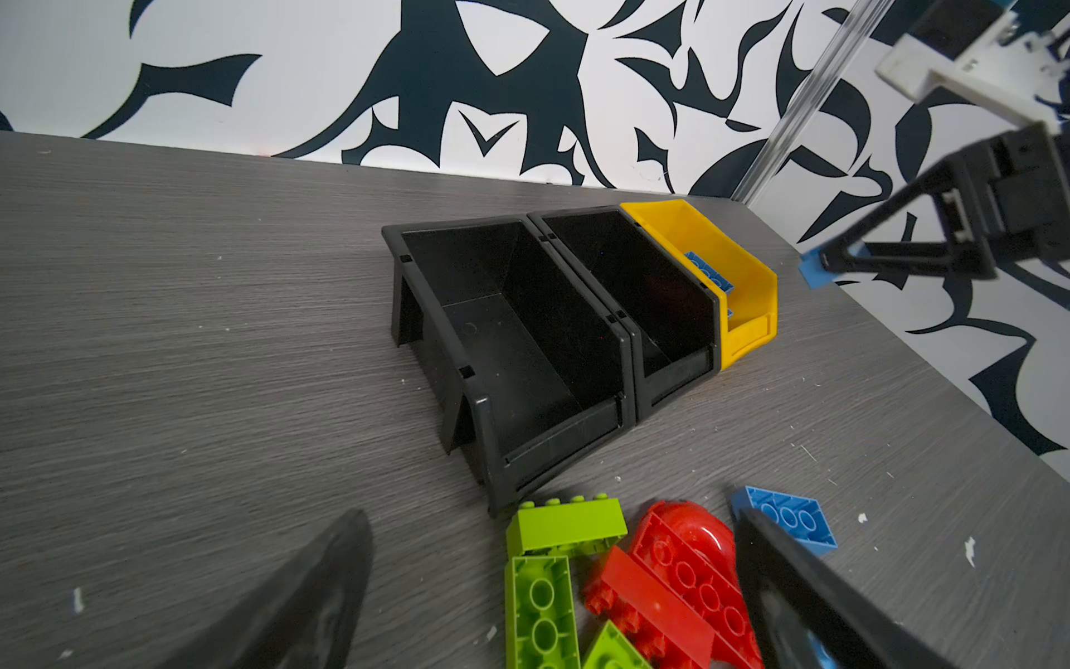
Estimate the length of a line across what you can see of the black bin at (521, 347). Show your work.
Physical size: about 18.5 cm
Edge pixels: (424, 224), (580, 456)
Size in pixels = sqrt((580 - 424)^2 + (456 - 224)^2) = 280 px
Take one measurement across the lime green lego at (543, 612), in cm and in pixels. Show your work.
Physical size: about 3.5 cm
Edge pixels: (505, 614), (574, 612)
Size in pixels = sqrt((574 - 505)^2 + (614 - 612)^2) = 69 px
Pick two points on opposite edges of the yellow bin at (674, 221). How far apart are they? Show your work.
Physical size: about 18.8 cm
Edge pixels: (673, 200), (762, 344)
Size in pixels = sqrt((762 - 673)^2 + (344 - 200)^2) = 169 px
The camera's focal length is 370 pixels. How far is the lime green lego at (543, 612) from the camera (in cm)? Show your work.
Distance from the camera = focal length * physical size / size in pixels = 370 * 3.5 / 69 = 18.8 cm
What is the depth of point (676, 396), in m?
0.307
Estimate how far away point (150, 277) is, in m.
0.267
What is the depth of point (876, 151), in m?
0.642
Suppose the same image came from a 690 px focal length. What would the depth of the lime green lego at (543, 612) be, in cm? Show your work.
Distance from the camera = focal length * physical size / size in pixels = 690 * 3.5 / 69 = 35.0 cm
